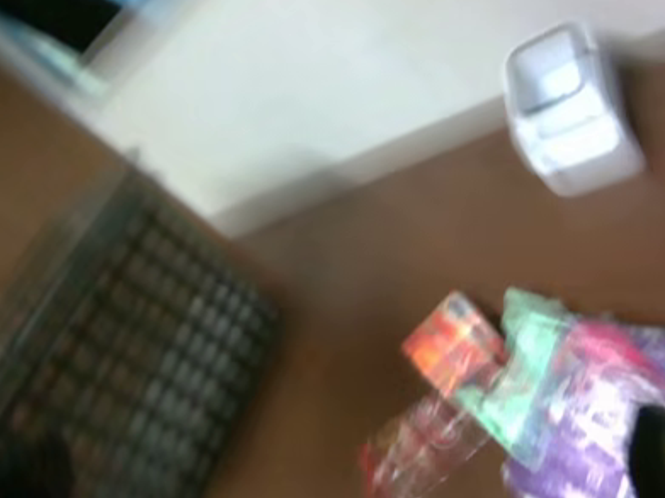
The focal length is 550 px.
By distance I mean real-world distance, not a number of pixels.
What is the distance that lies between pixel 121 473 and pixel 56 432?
8.2 cm

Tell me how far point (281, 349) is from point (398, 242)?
208 mm

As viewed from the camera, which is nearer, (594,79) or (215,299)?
(594,79)

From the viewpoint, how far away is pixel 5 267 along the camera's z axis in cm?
84.4

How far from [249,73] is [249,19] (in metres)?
0.090

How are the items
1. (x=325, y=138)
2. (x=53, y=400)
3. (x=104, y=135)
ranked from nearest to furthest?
(x=53, y=400) → (x=325, y=138) → (x=104, y=135)

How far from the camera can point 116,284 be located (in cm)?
59.3

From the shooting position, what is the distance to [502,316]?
1.597 ft

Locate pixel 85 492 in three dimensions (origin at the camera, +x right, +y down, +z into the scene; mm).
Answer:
(-244, 241, 541)

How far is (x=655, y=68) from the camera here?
54.4cm

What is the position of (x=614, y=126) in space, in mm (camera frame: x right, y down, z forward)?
(245, -106, 476)

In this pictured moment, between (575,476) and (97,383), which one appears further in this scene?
(97,383)

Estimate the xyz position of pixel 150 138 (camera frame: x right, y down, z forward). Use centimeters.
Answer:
(-32.6, -19.8, 99.2)

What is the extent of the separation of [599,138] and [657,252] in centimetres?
12.0

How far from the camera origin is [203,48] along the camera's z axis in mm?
778

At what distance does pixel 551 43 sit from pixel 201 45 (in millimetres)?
467

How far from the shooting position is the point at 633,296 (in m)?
0.418

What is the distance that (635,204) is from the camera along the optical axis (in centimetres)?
46.6

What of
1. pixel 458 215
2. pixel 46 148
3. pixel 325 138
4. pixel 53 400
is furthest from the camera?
pixel 46 148

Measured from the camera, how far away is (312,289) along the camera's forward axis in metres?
0.751

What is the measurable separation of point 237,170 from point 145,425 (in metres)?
0.512

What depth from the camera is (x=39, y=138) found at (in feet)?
3.027

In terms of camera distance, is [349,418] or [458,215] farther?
[458,215]
